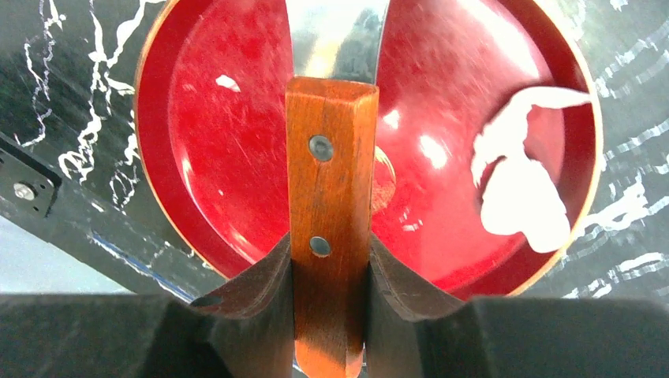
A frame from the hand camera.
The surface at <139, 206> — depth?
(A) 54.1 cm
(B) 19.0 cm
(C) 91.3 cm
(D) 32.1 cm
D

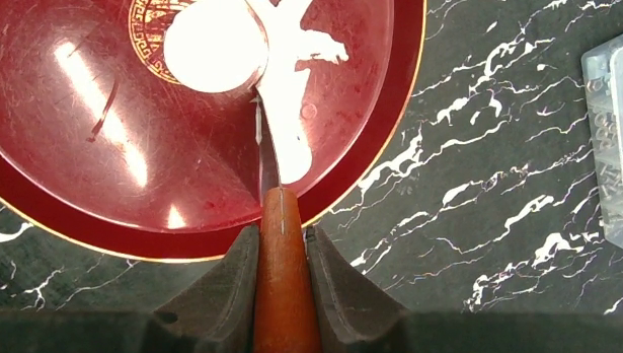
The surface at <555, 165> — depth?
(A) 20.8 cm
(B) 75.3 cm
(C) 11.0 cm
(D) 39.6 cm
D

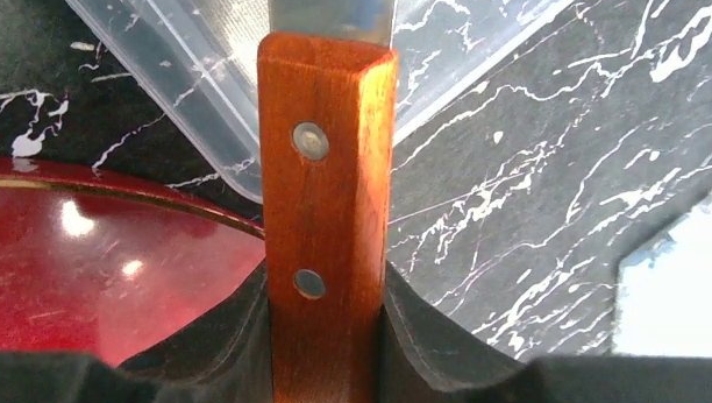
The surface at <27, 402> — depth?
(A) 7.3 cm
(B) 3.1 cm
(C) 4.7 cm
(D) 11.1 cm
B

